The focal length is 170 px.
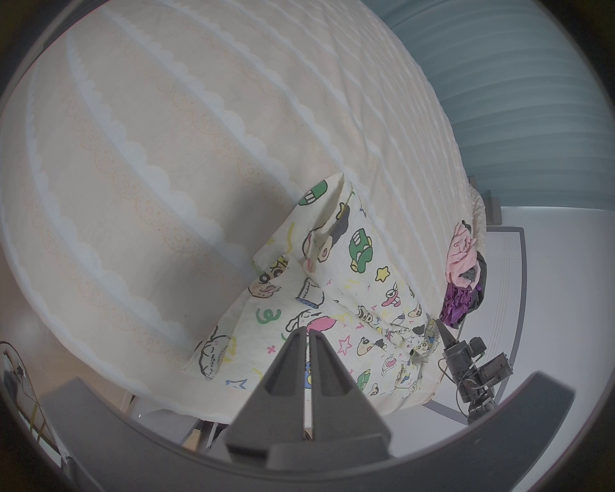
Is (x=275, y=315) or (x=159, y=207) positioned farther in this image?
(x=275, y=315)

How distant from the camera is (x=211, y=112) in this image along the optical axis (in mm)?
104

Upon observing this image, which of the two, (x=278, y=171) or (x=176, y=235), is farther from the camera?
(x=278, y=171)

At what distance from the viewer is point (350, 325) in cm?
16.7

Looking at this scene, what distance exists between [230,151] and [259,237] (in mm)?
76

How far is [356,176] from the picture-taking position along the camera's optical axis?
19.3 centimetres

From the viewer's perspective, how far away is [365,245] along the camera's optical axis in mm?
178

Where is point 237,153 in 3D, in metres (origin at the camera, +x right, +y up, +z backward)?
(-0.057, 0.077, -0.120)

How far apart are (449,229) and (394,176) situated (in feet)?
1.303

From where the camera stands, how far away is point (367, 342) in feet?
0.634

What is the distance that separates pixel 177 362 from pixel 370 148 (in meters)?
0.327

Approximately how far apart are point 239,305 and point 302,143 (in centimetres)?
16.3

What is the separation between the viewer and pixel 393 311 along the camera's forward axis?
0.231m

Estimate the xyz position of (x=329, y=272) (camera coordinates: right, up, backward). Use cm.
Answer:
(2.0, -2.3, -14.4)

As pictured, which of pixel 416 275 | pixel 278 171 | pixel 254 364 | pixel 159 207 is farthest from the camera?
pixel 416 275

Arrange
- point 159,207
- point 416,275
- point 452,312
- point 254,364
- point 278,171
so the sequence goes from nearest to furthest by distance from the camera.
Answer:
point 159,207
point 254,364
point 278,171
point 416,275
point 452,312

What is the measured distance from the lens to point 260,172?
0.132 meters

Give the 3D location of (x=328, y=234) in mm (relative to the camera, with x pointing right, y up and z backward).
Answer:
(18, 10, -140)

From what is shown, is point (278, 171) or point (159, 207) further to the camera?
point (278, 171)

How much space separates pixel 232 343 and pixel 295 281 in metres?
0.069

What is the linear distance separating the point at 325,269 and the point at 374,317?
0.414 ft

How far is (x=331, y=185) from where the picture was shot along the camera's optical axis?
6.29 inches

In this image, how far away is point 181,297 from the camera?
0.335ft
